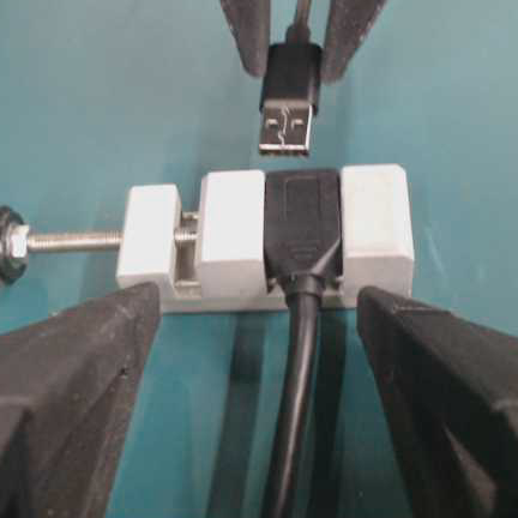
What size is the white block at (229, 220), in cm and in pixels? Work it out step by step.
True span ≈ 2.7 cm
Edge pixels: (229, 172), (231, 297)
Span in pixels = sqrt((231 - 229)^2 + (297 - 172)^2) = 125 px
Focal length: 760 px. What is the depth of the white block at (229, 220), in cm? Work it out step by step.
Depth = focal length * true span / span in pixels = 760 * 2.7 / 125 = 16.4 cm
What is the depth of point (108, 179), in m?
0.20
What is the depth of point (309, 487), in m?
0.15
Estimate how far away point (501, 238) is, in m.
0.17
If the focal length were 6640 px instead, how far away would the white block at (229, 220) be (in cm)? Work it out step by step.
Depth = focal length * true span / span in pixels = 6640 * 2.7 / 125 = 143.4 cm
